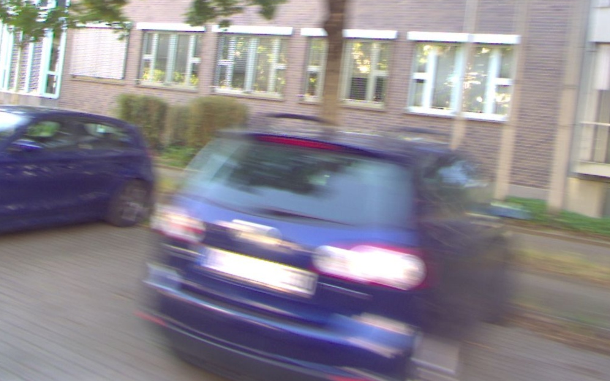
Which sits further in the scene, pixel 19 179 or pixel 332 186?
pixel 19 179

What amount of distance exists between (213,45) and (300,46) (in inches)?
145

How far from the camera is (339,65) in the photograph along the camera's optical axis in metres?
9.06

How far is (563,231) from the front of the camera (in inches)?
441

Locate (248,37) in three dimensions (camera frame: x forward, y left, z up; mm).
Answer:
(21301, 2004, 5271)

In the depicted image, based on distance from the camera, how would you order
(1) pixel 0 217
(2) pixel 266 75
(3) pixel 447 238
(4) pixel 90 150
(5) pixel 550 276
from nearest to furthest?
(3) pixel 447 238 < (1) pixel 0 217 < (5) pixel 550 276 < (4) pixel 90 150 < (2) pixel 266 75

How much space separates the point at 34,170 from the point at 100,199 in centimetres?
103

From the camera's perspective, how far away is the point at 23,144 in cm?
611

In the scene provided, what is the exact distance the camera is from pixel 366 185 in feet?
10.0

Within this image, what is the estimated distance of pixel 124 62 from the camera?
23.9 meters

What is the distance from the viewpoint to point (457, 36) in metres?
17.5

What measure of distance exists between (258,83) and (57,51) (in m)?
12.1

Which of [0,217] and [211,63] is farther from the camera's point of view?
[211,63]

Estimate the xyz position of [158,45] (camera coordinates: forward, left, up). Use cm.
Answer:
(2343, 575, 550)

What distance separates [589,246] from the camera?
10.4m

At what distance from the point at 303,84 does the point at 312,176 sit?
17.3 metres

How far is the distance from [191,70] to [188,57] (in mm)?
470

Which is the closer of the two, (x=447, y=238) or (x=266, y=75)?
(x=447, y=238)

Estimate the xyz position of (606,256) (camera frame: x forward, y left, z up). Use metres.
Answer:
(9.46, -4.67, -0.98)

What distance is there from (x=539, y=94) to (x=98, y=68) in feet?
56.1

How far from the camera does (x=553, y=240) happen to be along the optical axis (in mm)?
10630

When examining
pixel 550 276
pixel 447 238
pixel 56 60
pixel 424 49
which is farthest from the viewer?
pixel 56 60

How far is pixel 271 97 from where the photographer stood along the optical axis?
2087cm
